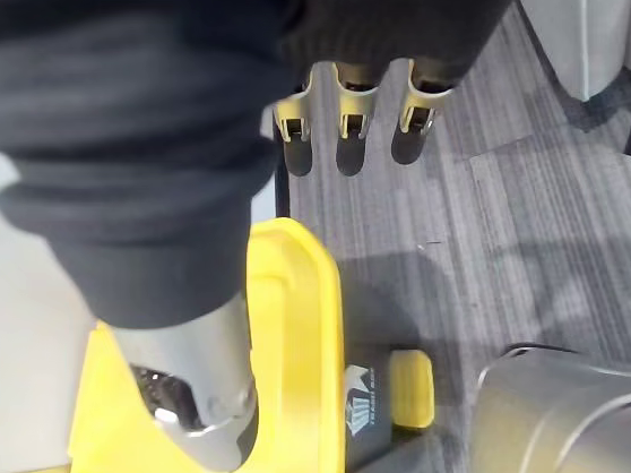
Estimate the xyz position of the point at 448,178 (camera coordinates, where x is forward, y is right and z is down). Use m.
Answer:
(0.707, 0.265, -0.116)

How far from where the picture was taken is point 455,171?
2.309ft

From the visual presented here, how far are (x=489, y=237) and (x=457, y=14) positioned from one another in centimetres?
65.0

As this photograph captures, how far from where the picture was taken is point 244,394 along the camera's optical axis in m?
0.071

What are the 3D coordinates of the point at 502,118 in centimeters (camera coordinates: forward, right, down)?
(68.1, 35.4, -22.4)

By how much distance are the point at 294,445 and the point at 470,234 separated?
53.0 cm

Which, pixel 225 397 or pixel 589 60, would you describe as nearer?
pixel 225 397

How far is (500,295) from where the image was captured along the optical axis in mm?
591

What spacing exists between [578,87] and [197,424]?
0.555m

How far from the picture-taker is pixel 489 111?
2.292 feet

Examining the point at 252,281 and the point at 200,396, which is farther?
the point at 252,281

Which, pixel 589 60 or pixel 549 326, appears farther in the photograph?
pixel 549 326

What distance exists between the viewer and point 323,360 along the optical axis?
0.876ft

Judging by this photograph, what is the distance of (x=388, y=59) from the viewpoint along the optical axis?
0.216ft

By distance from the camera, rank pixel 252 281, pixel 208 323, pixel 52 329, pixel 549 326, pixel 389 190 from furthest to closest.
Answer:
pixel 389 190, pixel 549 326, pixel 52 329, pixel 252 281, pixel 208 323

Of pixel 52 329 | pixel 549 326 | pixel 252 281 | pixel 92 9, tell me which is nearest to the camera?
pixel 92 9

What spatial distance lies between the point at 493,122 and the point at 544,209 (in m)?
0.199

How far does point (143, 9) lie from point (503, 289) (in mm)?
661

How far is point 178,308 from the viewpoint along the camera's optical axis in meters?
0.055

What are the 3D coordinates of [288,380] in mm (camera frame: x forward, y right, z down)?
(266, -22, 115)

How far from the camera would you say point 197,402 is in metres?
0.062

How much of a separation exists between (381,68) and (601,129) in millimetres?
689

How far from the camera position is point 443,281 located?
65.2 cm
